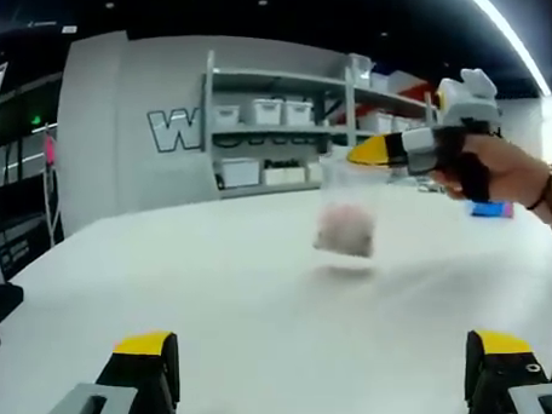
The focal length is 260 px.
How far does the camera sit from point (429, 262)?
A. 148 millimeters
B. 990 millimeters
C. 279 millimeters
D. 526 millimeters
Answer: C. 279 millimeters
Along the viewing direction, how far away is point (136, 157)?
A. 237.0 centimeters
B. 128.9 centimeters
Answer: A. 237.0 centimeters
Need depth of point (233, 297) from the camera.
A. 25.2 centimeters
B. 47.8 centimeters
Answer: A. 25.2 centimeters
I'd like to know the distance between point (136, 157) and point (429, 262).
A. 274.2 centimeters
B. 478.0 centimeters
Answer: A. 274.2 centimeters
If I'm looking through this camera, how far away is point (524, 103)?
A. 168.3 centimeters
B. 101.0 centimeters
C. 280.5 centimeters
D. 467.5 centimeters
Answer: C. 280.5 centimeters
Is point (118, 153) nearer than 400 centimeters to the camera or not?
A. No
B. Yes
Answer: B. Yes
